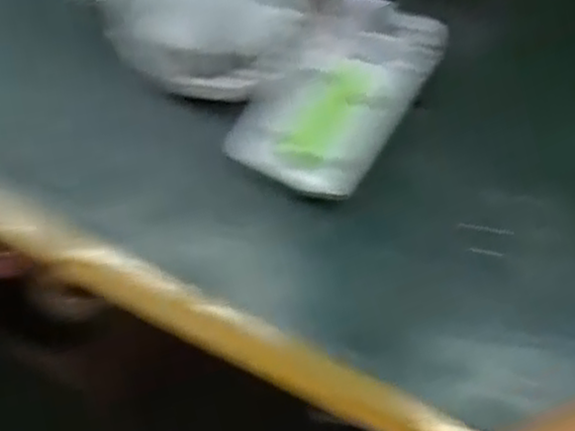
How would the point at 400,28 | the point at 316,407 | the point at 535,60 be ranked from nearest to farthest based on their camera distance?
1. the point at 316,407
2. the point at 400,28
3. the point at 535,60

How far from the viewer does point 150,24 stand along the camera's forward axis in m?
0.337

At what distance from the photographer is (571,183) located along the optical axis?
0.609 m

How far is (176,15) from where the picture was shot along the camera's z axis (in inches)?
13.20

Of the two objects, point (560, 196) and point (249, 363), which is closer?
point (249, 363)

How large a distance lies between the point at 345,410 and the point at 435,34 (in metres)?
0.166

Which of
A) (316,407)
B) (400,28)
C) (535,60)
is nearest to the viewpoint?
(316,407)

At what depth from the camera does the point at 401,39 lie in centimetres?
35.0

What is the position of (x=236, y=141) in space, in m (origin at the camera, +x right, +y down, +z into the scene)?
(-0.022, -0.031, 0.338)

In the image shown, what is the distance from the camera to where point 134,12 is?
33.7 cm

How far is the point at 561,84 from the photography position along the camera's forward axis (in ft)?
1.916

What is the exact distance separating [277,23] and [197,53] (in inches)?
1.43

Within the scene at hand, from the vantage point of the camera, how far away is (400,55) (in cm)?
34.9

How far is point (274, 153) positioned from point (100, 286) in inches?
3.65

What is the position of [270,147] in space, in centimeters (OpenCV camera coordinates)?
(-0.7, -2.9, 33.6)

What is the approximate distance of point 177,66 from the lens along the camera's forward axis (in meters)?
0.340

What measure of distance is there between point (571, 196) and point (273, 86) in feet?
1.154

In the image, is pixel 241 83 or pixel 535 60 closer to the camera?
pixel 241 83

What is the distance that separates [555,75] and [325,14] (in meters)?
0.285

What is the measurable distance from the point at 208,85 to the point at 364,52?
0.071 metres

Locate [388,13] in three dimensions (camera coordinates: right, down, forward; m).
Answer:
(0.044, -0.089, 0.355)

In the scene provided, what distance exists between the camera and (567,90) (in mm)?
582
